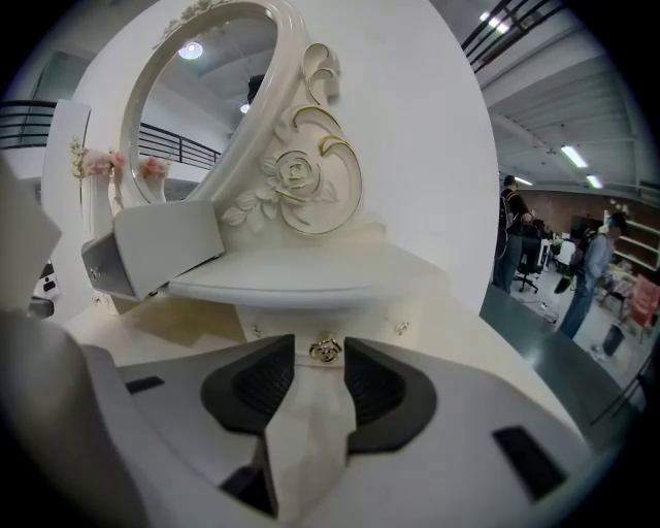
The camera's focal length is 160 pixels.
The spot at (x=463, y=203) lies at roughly 19.3 cm from the camera.
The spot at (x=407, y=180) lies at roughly 18.5 cm from the camera.
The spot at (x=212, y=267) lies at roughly 15.7 cm from the camera.
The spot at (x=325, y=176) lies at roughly 18.3 cm from the camera.
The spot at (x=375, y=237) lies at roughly 21.1 cm from the camera.
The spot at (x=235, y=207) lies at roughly 21.0 cm from the camera.
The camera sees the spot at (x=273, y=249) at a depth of 22.5 cm.
